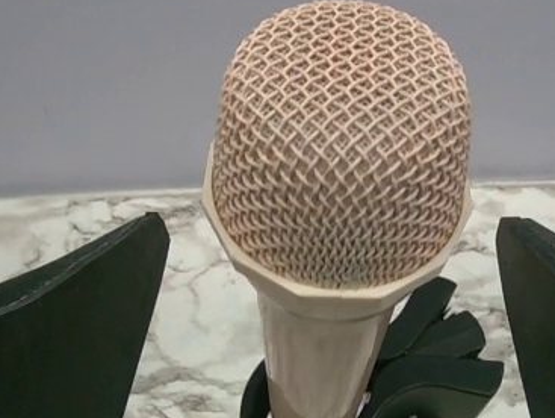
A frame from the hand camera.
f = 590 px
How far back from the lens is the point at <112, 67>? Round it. about 0.52 metres
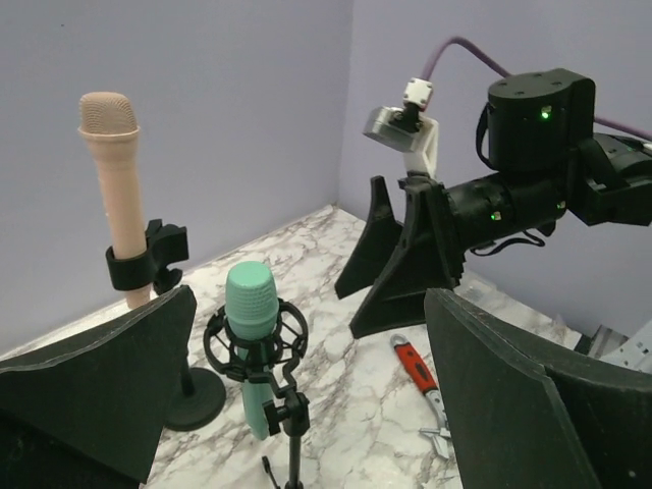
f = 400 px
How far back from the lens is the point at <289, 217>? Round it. about 1.10 metres
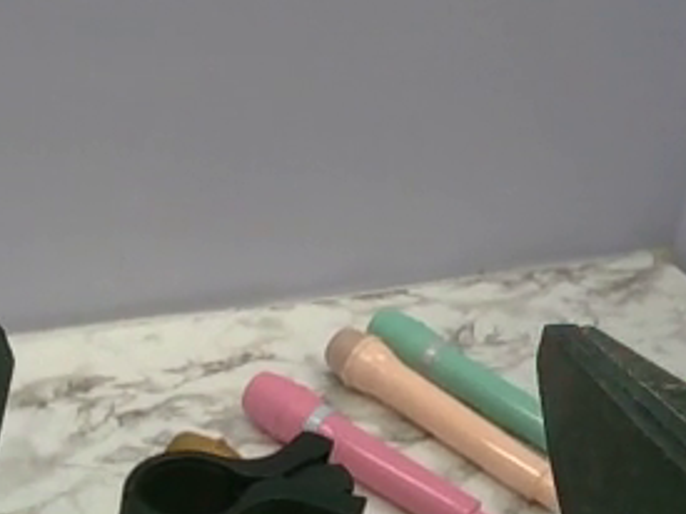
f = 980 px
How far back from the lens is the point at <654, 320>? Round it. about 1.03 metres
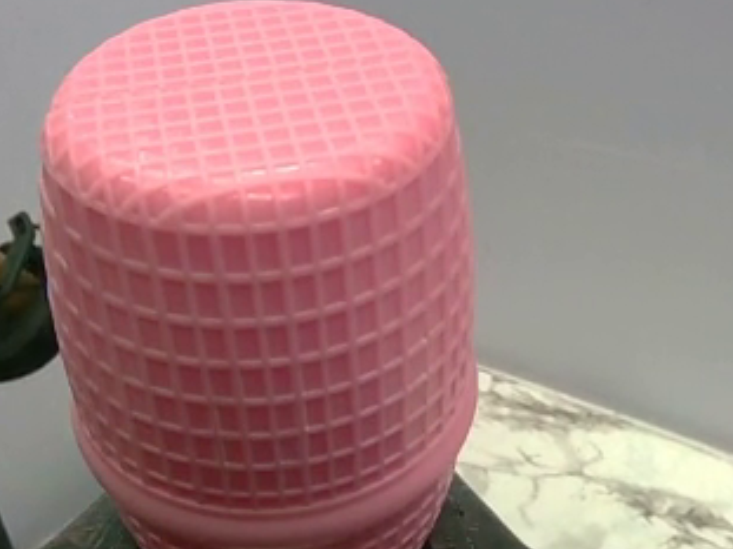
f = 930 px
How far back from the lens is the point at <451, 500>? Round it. about 0.12 metres
